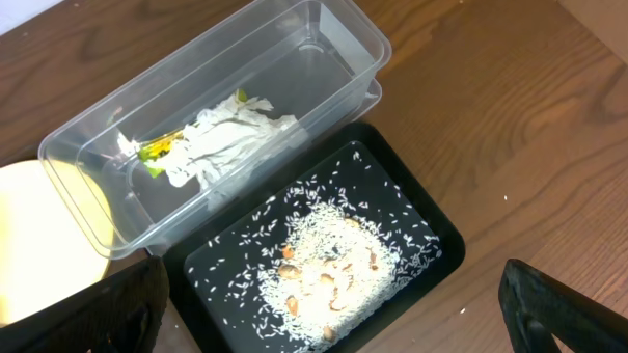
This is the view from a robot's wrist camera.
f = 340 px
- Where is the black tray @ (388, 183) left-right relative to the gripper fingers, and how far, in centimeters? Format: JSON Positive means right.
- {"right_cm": 6.8}
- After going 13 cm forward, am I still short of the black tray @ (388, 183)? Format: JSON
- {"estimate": true}
